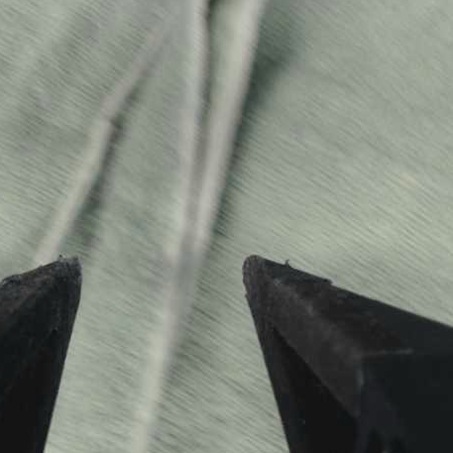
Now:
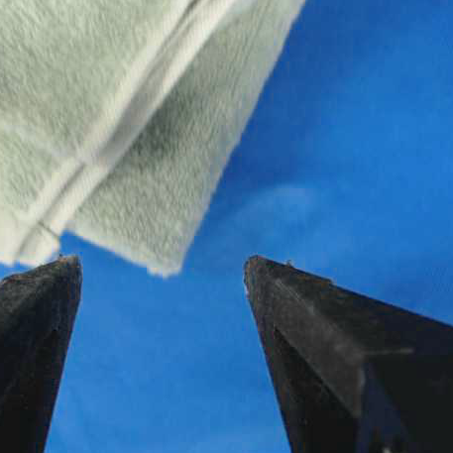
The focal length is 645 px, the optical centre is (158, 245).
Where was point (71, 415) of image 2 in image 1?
out of view
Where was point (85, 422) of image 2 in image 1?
out of view
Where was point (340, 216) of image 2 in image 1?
out of view
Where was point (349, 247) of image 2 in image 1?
out of view
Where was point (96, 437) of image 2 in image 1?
out of view
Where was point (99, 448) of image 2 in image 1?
out of view
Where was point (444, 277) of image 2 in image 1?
out of view
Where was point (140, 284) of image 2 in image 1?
out of view
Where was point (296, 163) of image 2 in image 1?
out of view
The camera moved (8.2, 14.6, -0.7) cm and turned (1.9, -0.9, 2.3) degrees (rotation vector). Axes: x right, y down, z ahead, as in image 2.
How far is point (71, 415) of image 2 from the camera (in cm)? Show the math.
In image 1: out of view, so can't triangulate
Depth by eye ≈ 27.0 cm
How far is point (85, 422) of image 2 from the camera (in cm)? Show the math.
In image 1: out of view, so can't triangulate
Depth by eye ≈ 26.9 cm
